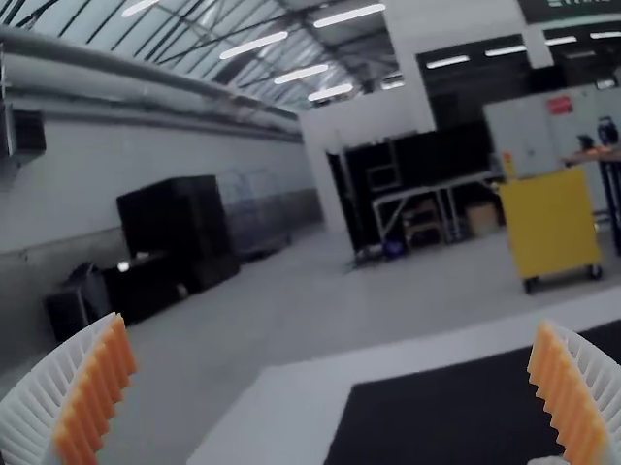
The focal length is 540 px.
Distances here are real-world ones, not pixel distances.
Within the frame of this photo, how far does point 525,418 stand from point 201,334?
17.656ft

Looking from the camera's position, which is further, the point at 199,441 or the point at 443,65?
the point at 443,65

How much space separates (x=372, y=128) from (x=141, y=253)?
501.1cm

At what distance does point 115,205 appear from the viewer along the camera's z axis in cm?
792.3

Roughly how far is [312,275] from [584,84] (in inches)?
209.56

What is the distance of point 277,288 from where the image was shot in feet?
24.506

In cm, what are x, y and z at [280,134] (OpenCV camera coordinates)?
(-131.5, -264.9, 1289.4)

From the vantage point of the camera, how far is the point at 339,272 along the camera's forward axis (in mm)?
7448

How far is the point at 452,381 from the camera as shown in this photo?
0.831m

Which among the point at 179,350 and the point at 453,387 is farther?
the point at 179,350

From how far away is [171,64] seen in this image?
31.704ft

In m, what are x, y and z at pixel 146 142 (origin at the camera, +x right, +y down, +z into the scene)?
(-3.351, -1.767, 8.870)

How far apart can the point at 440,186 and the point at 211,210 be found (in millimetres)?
4032

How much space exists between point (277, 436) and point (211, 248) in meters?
8.526

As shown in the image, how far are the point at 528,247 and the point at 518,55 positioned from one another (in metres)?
5.369

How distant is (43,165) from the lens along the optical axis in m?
6.459

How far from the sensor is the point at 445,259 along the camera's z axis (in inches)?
252.15

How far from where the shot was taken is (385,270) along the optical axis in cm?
668.5

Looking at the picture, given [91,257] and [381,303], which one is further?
[91,257]

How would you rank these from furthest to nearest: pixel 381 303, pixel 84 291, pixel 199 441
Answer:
pixel 84 291, pixel 381 303, pixel 199 441

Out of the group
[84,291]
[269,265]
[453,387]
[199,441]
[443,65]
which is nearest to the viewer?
[453,387]

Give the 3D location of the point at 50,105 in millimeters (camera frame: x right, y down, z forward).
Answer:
(-4239, -2052, 6691)

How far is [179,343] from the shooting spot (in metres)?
5.490
